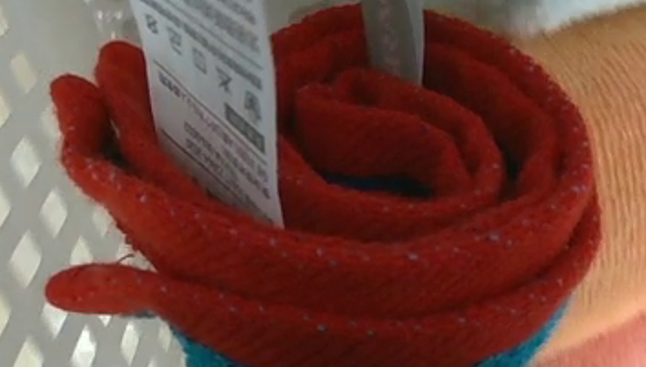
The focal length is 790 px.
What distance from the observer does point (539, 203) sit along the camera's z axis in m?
0.078

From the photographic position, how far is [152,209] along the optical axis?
3.18 inches

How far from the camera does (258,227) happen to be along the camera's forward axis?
3.07 inches

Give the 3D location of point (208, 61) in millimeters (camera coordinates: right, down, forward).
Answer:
(-11, -12, 81)

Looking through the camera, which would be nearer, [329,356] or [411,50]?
[329,356]

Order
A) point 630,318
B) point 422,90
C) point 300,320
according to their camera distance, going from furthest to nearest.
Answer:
point 630,318, point 422,90, point 300,320

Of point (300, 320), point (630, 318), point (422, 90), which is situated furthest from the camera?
point (630, 318)

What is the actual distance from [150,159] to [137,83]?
0.44 inches

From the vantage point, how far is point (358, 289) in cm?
7.6

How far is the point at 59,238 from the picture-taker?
18.2 cm

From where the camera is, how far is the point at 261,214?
84mm

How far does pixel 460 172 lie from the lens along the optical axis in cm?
8.8

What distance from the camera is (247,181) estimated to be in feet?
0.273

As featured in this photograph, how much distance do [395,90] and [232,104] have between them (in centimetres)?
2.7

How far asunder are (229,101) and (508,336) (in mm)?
37

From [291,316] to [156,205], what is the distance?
0.018 m

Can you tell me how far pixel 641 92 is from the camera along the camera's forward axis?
12.9 cm

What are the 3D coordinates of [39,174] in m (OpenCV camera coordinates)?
(-0.061, -0.002, 0.174)

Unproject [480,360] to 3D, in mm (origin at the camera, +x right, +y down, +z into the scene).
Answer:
(16, 18, 80)

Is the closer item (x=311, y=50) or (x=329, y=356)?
(x=329, y=356)

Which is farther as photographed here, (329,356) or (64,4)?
(64,4)

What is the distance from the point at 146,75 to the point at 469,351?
50mm
